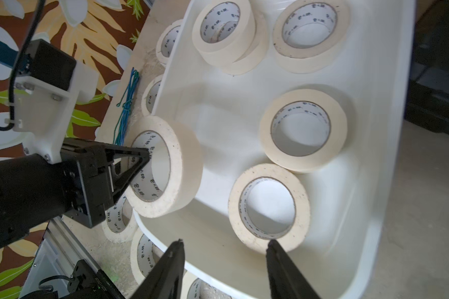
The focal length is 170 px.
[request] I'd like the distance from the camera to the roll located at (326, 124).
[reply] 25.3 cm.
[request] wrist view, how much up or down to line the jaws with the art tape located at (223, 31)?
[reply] 13.9 cm up.
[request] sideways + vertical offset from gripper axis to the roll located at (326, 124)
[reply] 15.1 cm right, 0.9 cm up.
